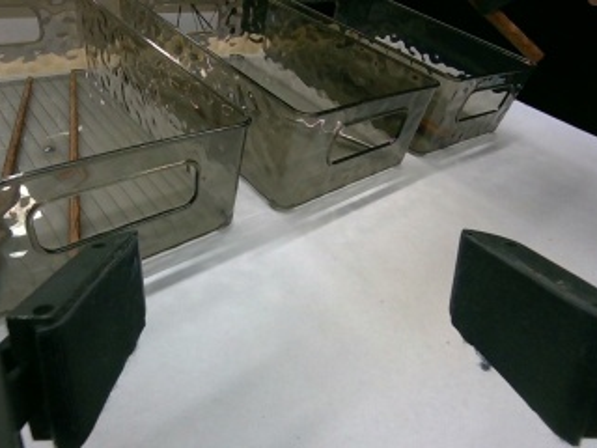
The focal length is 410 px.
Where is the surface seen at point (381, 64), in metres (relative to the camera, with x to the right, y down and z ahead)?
(0.072, -0.139, 0.360)

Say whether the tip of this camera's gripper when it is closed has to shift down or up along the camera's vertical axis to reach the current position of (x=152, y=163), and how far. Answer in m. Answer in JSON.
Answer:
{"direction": "up", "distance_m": 0.036}

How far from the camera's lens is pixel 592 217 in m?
0.378

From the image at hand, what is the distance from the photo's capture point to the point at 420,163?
38.6 cm

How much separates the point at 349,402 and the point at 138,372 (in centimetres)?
9.8

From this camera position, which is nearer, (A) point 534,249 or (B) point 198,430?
(B) point 198,430

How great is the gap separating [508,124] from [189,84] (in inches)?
16.17

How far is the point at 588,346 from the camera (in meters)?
0.069

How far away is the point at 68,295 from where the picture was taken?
0.065 metres

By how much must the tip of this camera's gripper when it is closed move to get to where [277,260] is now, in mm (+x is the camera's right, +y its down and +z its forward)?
(-14, 15, 136)

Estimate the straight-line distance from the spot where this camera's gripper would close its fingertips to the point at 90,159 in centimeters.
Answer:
10.8

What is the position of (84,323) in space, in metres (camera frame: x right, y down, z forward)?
(-0.037, 0.017, 0.066)

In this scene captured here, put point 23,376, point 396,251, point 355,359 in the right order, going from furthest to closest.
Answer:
1. point 396,251
2. point 355,359
3. point 23,376

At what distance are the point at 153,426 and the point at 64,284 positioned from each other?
0.392 feet

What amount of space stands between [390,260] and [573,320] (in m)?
0.203

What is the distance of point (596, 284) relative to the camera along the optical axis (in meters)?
0.303

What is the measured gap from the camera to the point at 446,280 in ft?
0.889

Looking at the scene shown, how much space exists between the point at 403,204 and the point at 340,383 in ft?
0.564

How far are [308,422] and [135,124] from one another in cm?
26.7

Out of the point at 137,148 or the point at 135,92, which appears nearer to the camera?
the point at 137,148

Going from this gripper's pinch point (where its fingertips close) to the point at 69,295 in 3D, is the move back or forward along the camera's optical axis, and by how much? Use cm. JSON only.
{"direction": "back", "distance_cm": 4.9}

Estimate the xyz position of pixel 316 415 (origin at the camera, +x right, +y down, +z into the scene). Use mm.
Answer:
(8, 86, 183)

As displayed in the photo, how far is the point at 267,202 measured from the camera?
0.291 meters

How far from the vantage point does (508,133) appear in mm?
484

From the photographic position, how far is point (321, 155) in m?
0.273

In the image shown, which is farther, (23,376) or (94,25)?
(94,25)

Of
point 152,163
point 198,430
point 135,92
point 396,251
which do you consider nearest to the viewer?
point 198,430
